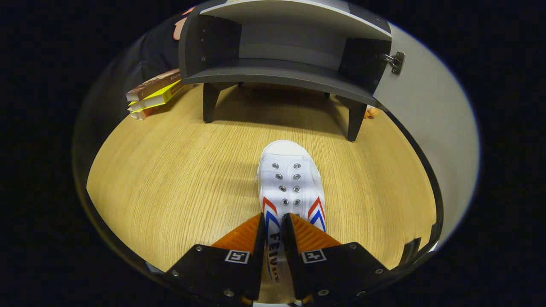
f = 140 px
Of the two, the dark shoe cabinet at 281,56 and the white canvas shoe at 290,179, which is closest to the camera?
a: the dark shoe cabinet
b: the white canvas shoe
b
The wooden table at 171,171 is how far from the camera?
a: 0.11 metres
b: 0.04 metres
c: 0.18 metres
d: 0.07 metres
c
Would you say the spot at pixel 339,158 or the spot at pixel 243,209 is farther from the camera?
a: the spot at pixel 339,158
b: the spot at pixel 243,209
a
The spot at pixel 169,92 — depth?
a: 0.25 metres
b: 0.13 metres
a
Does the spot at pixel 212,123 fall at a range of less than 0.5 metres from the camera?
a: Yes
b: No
a
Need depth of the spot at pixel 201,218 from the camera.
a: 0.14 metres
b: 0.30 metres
a
